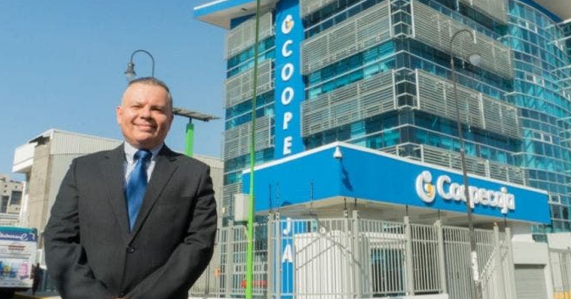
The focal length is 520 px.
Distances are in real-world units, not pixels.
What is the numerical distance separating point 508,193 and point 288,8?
22.9 m

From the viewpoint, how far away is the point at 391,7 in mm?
31249

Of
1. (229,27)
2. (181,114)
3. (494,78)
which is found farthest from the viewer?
(229,27)

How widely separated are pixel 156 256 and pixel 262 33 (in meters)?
42.3

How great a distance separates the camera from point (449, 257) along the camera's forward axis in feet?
55.5

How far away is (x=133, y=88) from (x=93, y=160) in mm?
390

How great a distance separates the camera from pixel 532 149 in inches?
1453

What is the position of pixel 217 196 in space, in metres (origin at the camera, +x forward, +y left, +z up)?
(52.56, 6.68, -4.65)

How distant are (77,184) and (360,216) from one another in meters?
20.6

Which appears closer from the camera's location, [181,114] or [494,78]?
[181,114]

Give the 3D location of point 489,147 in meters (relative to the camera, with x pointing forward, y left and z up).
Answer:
(33.10, -13.19, 0.13)

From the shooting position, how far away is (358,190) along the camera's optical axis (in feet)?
65.1

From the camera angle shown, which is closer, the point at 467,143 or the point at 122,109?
the point at 122,109

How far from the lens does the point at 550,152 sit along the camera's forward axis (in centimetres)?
3792

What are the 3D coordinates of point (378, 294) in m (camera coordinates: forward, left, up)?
(14.76, -2.64, -4.09)

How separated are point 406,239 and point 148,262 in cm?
1391

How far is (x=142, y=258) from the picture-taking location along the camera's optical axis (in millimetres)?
2271

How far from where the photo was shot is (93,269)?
229 cm

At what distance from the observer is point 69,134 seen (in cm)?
5407

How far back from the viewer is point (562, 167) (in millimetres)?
38679

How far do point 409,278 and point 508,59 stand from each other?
85.2ft

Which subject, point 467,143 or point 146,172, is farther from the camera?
point 467,143

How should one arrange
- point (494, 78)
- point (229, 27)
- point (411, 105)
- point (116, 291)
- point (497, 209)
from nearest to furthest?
point (116, 291) → point (497, 209) → point (411, 105) → point (494, 78) → point (229, 27)
